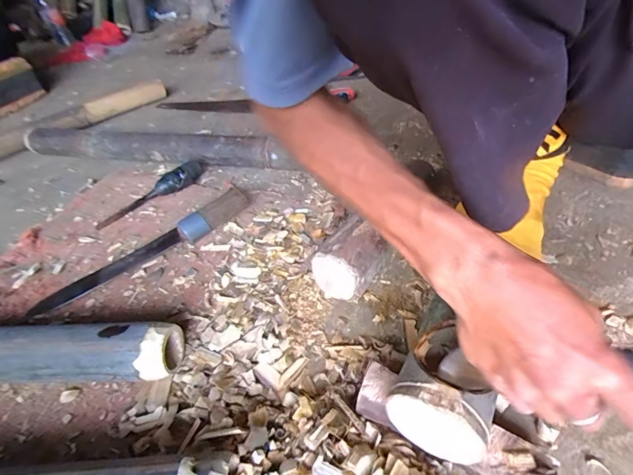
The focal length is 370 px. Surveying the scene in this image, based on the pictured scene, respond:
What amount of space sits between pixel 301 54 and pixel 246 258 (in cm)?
32.7

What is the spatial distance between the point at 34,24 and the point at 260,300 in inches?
59.33

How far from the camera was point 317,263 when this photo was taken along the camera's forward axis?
1.410 feet

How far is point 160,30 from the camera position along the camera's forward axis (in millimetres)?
1405

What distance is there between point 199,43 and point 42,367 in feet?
4.002

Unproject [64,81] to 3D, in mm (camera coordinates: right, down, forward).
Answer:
(-783, -484, 1133)

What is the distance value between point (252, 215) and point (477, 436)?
1.413ft

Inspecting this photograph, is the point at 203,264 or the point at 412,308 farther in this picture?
the point at 203,264

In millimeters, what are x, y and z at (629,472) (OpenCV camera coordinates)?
(263, 197, 307)

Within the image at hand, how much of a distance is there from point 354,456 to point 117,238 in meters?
0.477

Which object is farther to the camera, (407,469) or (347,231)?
(347,231)

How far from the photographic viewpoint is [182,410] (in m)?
0.355

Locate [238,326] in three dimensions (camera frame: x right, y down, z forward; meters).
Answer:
(-0.091, 0.104, 0.428)

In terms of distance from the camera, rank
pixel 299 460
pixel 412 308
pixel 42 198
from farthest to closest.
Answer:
pixel 42 198
pixel 412 308
pixel 299 460

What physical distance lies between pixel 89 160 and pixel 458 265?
2.621 feet

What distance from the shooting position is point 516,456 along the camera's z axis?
0.294 m

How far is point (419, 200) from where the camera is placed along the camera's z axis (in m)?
0.243

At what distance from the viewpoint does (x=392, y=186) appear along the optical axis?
0.832ft

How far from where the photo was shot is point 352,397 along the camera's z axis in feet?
1.218

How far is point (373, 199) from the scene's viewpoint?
25.9cm

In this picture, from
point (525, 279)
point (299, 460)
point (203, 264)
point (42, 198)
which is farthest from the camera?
point (42, 198)

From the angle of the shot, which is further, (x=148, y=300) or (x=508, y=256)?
(x=148, y=300)

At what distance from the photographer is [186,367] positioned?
403 mm
